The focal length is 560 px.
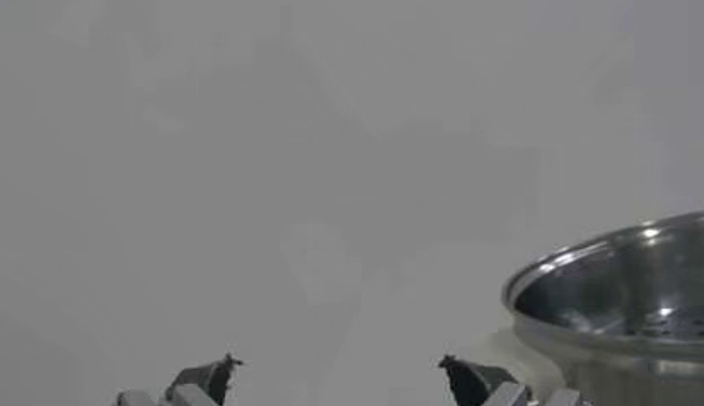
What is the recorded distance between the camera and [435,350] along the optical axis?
2.155ft

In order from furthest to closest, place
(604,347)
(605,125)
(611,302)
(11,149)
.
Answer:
(605,125)
(11,149)
(611,302)
(604,347)

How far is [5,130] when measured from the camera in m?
0.59

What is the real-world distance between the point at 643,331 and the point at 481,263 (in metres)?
0.23

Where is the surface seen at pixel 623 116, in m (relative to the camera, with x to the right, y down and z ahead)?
(0.301, -0.095, 0.655)

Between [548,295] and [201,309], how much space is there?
37.5 cm

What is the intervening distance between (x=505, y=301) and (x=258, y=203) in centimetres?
32.5

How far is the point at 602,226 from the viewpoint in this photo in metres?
0.67

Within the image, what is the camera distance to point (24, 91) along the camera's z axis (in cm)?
58.5

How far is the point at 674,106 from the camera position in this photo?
0.66m

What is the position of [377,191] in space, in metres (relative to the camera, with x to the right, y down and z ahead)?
(0.027, -0.011, 0.635)

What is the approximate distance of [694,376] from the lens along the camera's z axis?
0.25 meters

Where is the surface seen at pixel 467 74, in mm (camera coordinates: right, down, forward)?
(125, -140, 635)

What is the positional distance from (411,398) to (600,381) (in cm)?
40.4

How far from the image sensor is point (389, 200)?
63.7cm

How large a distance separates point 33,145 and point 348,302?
39.0 centimetres

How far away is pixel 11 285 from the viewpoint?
1.956ft

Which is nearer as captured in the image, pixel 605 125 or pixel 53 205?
pixel 53 205

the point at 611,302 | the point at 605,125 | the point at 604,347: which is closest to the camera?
the point at 604,347

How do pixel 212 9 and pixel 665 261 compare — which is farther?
pixel 212 9

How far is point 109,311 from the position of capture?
0.61 m

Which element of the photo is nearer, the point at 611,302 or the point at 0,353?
the point at 611,302

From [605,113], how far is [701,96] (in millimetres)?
108
